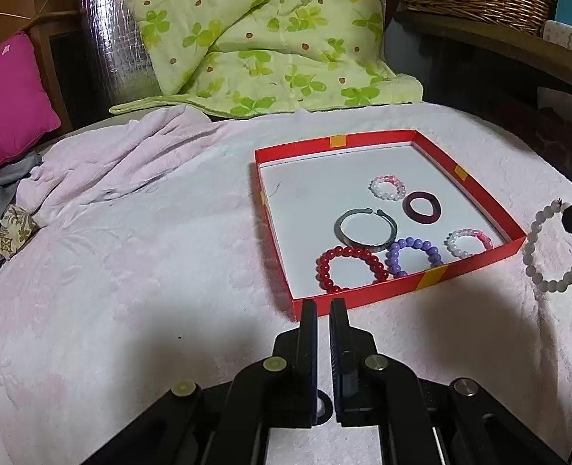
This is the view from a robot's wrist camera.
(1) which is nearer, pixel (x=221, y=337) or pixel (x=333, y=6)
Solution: Pixel (x=221, y=337).
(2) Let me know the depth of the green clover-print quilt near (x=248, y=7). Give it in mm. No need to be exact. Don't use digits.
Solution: Six hundred forty-six millimetres.
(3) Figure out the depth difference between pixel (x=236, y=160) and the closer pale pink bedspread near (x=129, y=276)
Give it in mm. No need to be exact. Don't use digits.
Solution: One hundred seventy-four millimetres.
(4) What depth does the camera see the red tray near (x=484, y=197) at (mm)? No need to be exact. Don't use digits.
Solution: Three hundred one millimetres.
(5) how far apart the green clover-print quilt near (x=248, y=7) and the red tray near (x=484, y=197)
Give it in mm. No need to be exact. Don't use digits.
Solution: Seven hundred eighty-seven millimetres.
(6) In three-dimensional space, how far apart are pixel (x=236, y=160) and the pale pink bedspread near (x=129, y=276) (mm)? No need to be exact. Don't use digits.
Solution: Two hundred sixty-one millimetres.
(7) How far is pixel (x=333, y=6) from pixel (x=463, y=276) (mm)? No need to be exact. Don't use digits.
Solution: Eight hundred sixty-seven millimetres.
